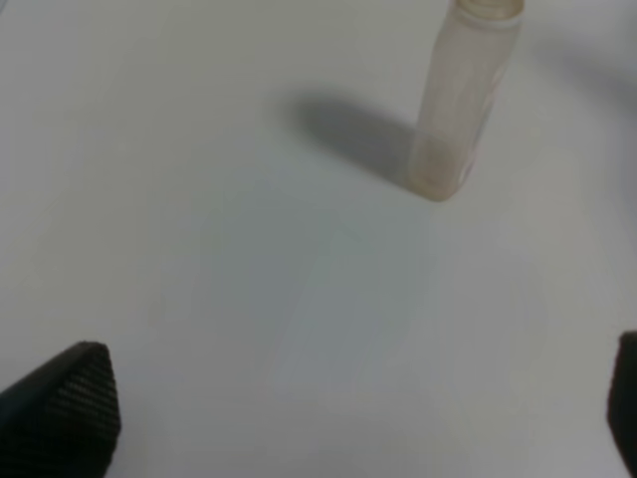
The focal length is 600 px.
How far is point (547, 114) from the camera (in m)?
0.543
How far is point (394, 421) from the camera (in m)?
0.362
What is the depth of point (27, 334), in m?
0.379
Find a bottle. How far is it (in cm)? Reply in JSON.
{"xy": [481, 29], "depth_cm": 34.3}
